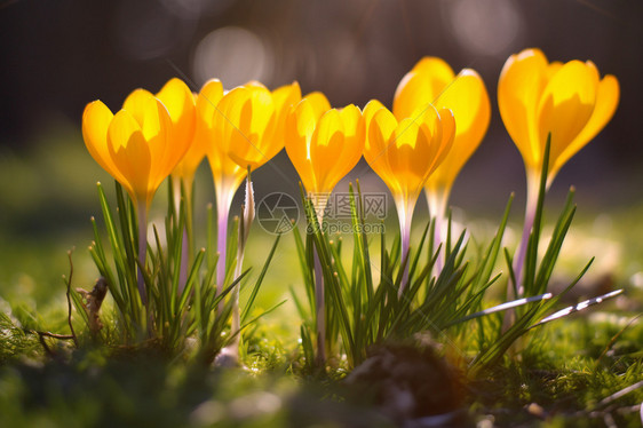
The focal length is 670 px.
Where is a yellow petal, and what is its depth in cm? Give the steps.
Location: (523, 101)
Edges: (523, 50), (528, 167)
Span in pixels = sqrt((528 - 523)^2 + (167 - 50)^2) = 117 px
Physical span ≈ 5.1 cm
Depth = focal length * physical span / span in pixels = 670 * 5.1 / 117 = 29.2 cm
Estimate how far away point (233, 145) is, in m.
0.280
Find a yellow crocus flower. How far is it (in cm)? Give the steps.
Location: (322, 167)
Edges: (319, 362), (324, 96)
Span in pixels = sqrt((324 - 319)^2 + (362 - 96)^2) = 266 px
Physical span ≈ 10.8 cm
Depth = focal length * physical span / span in pixels = 670 * 10.8 / 266 = 27.2 cm
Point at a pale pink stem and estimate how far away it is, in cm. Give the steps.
Location: (320, 284)
Edges: (318, 195), (320, 364)
Span in pixels = sqrt((320 - 318)^2 + (364 - 195)^2) = 169 px
Physical span ≈ 7.1 cm
Depth = focal length * physical span / span in pixels = 670 * 7.1 / 169 = 28.1 cm
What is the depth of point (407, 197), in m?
0.284
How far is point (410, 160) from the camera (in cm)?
27.0
